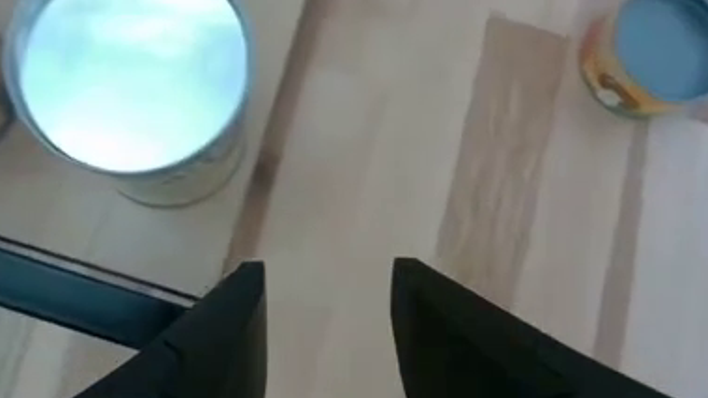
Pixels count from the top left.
Input: How far apart, point to point, are the surface at (604, 230) and the surface at (58, 376) (inches)? Number only.
Output: 11.2
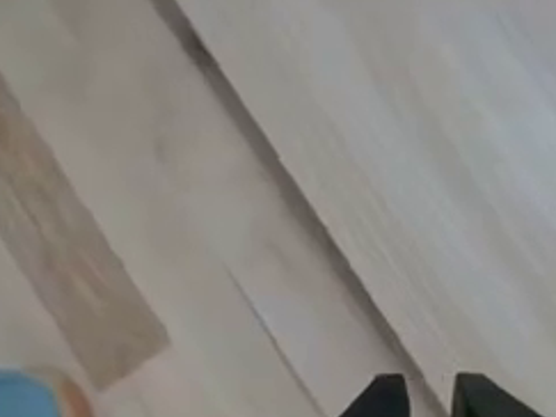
Input: How far apart, point to point, are the surface at (447, 280) and the surface at (229, 216) (inches)? Number only.
Output: 4.8
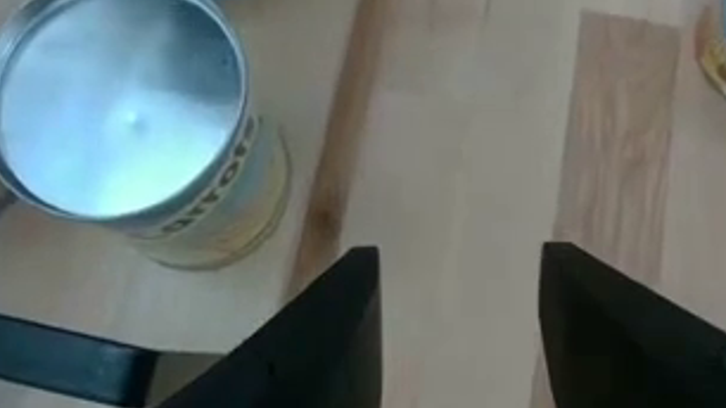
Input: How far apart, point to point, are the surface at (660, 217) and the surface at (684, 81) (inches)? Number only.
Output: 2.5
